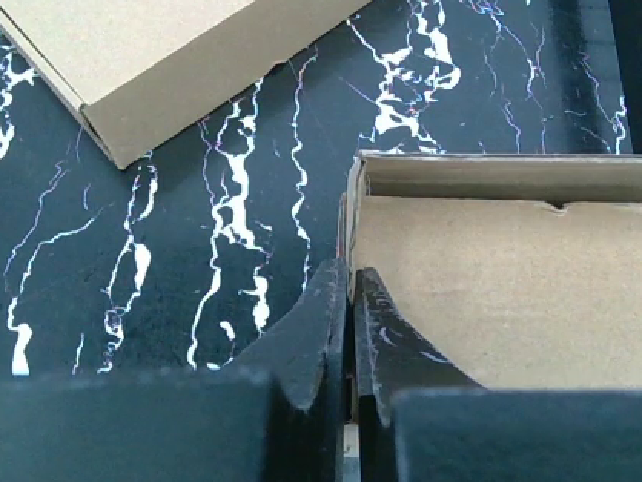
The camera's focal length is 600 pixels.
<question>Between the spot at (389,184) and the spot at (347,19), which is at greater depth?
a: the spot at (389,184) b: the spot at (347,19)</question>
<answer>b</answer>
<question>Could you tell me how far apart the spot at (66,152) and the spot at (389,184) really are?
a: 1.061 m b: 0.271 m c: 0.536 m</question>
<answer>b</answer>
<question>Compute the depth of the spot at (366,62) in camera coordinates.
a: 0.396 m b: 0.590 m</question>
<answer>a</answer>
